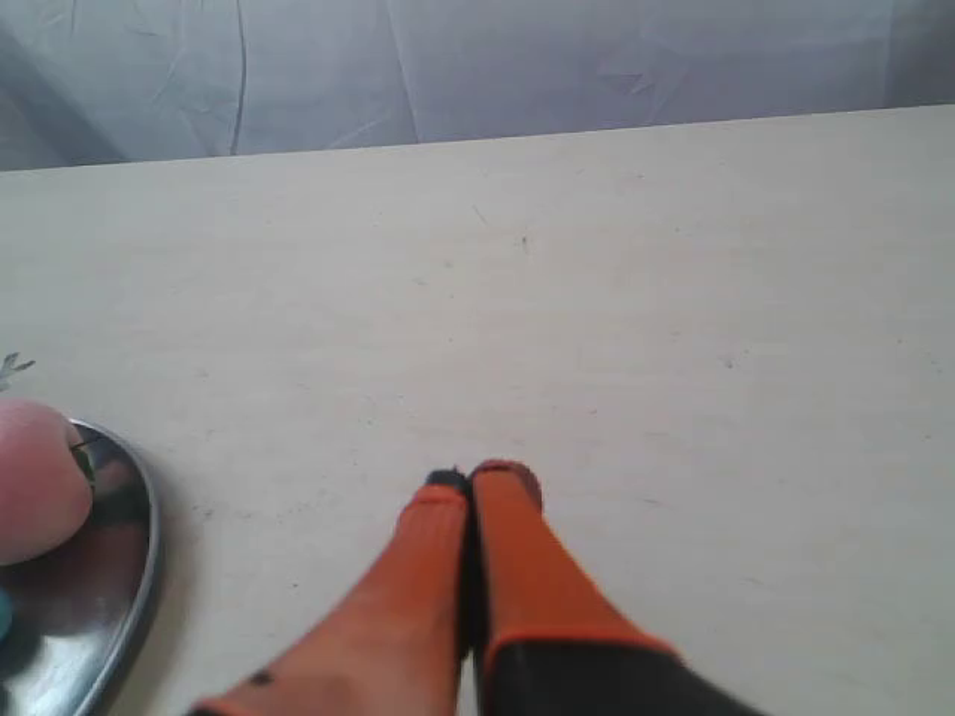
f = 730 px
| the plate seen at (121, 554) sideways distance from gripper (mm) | left by 171 |
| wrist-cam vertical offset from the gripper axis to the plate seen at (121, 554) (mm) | down by 159 |
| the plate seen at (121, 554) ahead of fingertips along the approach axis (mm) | 204 |
